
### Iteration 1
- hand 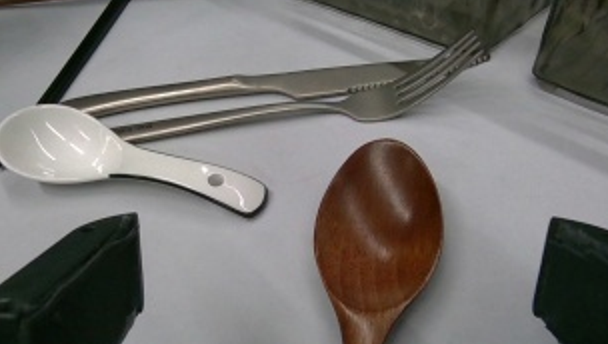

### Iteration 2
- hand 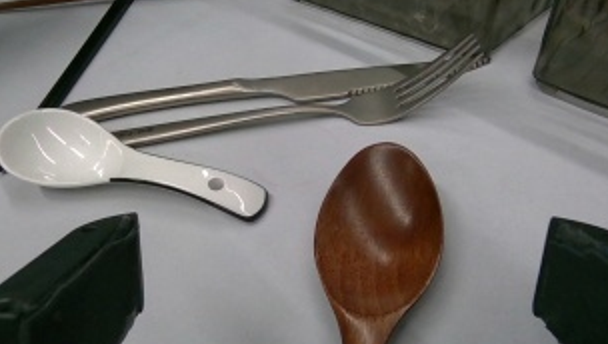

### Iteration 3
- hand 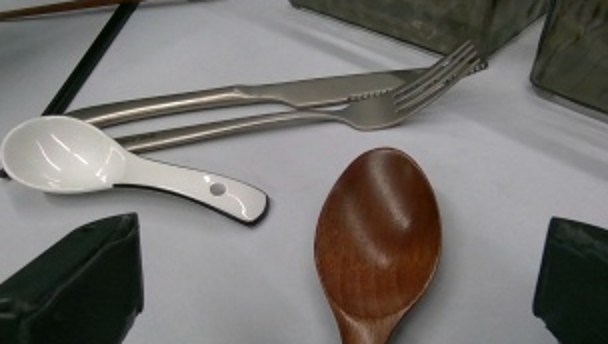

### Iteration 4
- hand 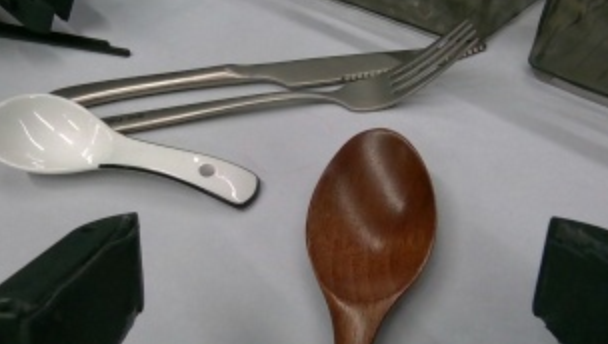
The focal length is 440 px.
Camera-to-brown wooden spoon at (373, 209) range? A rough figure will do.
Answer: About 0.14 m.
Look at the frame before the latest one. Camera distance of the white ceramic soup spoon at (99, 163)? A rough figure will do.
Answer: About 0.20 m.
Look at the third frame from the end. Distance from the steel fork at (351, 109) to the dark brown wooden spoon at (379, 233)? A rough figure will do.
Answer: About 0.08 m.
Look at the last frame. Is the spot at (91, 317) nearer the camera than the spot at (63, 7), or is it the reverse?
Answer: The spot at (91, 317).
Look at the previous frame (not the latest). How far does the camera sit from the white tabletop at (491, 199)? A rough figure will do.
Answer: About 0.16 m.
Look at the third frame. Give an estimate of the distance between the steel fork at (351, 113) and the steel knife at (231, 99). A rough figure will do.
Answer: About 0.06 m.
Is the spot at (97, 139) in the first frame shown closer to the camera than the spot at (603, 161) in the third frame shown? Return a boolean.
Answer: False
